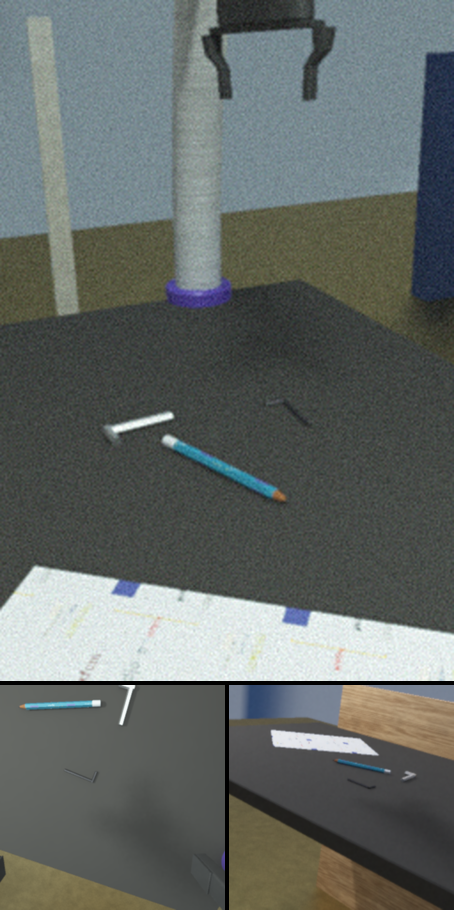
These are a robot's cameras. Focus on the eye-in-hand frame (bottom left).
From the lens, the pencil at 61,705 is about 335 millimetres away.
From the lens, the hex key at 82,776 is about 372 millimetres away.
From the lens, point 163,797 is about 393 millimetres away.
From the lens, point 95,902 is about 1446 millimetres away.
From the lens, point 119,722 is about 351 millimetres away.
